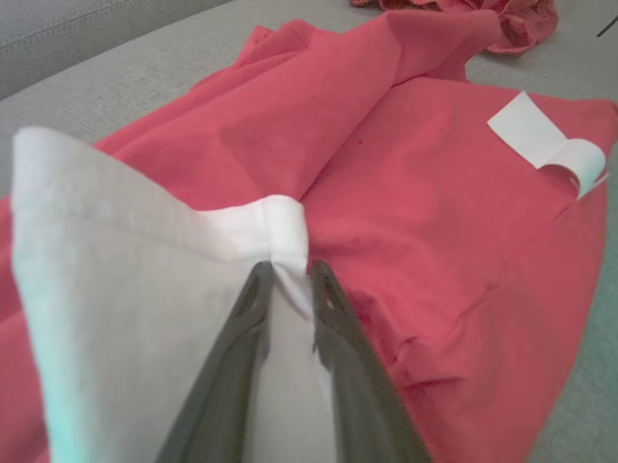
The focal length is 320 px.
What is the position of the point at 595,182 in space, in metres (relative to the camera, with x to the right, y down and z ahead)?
(0.135, -0.023, 0.152)

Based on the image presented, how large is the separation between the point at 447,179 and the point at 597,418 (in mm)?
117

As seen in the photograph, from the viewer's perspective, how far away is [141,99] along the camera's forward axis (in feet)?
0.59

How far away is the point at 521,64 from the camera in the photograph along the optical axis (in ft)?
0.90

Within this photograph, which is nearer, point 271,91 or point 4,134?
point 271,91

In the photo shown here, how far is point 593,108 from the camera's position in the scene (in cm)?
17.8

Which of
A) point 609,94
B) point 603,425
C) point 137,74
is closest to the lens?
point 603,425

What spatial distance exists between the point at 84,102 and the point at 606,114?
29.6cm

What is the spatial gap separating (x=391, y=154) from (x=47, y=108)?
0.20 metres

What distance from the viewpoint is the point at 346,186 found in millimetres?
143

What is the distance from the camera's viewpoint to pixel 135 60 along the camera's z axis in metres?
0.21

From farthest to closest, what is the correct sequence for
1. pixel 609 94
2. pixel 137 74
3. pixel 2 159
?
pixel 609 94, pixel 137 74, pixel 2 159

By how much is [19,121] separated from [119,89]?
5.8 centimetres

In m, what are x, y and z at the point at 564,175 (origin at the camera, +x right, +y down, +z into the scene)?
(0.120, -0.026, 0.151)

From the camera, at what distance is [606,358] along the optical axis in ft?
0.46

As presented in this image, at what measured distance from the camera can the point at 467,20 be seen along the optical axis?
181 millimetres

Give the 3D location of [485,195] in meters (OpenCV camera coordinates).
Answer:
(0.082, -0.017, 0.150)

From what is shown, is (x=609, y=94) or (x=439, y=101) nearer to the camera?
(x=439, y=101)

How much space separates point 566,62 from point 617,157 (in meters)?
0.13

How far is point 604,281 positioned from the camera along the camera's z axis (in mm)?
163

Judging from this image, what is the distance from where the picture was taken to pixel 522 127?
0.17 m

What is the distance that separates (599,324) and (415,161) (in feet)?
0.38

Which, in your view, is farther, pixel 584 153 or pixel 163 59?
pixel 163 59
